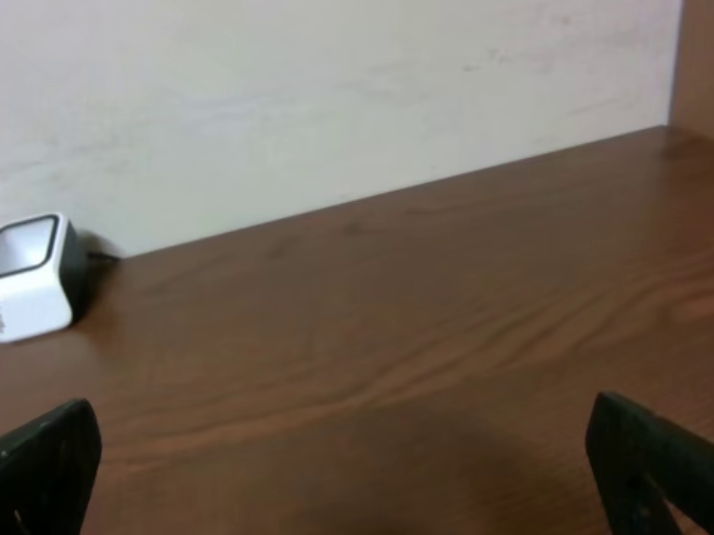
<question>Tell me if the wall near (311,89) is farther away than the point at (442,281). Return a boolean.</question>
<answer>true</answer>
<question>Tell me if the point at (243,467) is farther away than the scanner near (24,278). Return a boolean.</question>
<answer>false</answer>
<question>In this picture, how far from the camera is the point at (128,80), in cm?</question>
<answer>49.1</answer>
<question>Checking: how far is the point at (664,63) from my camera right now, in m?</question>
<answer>0.593</answer>
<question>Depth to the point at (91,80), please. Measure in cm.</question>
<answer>48.5</answer>
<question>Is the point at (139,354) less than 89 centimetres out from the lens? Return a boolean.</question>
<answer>true</answer>
